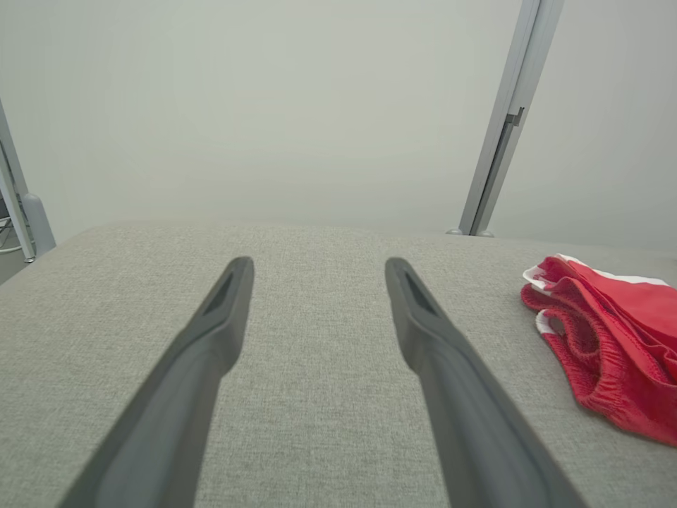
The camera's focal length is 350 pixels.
Work out whether the spot at pixel (x=90, y=86) or the spot at pixel (x=99, y=367) is the more distant one. Answer in JSON.
Answer: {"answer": "spot at pixel (x=90, y=86)"}
The spot at pixel (x=578, y=32) — depth? Use centimetres. Answer in JSON.
Answer: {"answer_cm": 58}
Could you estimate how far the spot at pixel (x=34, y=144) is from the camera? Use centimetres. Answer in JSON.
Answer: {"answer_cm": 69}
I'd like the distance from the camera to the spot at pixel (x=537, y=32). Use centimetres. Answer in JSON.
Answer: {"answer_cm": 58}
